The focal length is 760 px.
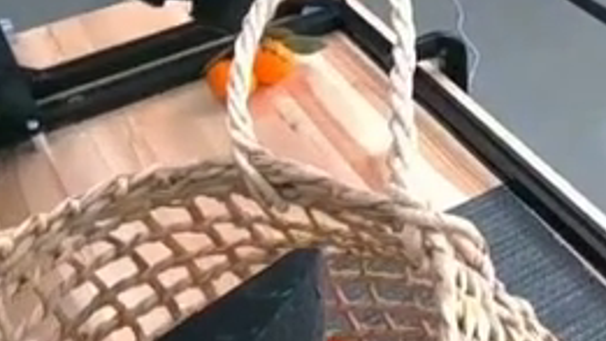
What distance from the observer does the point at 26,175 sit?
2.238 ft

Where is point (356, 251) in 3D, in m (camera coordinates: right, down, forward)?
(0.031, 0.045, 0.421)

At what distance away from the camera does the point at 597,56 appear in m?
2.081

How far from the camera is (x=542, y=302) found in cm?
51.9

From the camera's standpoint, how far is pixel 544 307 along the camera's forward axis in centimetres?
51.6

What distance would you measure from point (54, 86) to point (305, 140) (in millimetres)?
248

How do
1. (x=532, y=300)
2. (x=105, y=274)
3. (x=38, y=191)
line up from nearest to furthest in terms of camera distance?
1. (x=105, y=274)
2. (x=532, y=300)
3. (x=38, y=191)

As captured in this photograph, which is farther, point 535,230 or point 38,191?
point 38,191

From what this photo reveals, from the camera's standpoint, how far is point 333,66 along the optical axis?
29.44 inches

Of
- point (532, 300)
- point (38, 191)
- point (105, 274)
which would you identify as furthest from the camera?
point (38, 191)

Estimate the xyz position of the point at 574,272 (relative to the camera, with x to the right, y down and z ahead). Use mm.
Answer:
(200, 76, 533)

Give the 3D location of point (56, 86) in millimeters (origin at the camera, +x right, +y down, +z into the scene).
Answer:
(-224, -79, 750)

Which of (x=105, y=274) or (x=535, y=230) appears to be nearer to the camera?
(x=105, y=274)

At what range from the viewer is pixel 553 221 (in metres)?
0.564

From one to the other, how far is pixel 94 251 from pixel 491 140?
35.0 cm

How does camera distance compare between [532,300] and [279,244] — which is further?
[532,300]

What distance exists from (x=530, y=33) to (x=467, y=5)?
0.769 feet

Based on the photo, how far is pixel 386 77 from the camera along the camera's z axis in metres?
0.726

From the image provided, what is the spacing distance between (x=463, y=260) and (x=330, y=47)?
507 millimetres

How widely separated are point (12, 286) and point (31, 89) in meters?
0.386

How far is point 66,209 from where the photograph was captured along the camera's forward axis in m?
0.388

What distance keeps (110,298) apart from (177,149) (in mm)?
269

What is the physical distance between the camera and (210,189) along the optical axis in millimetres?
399
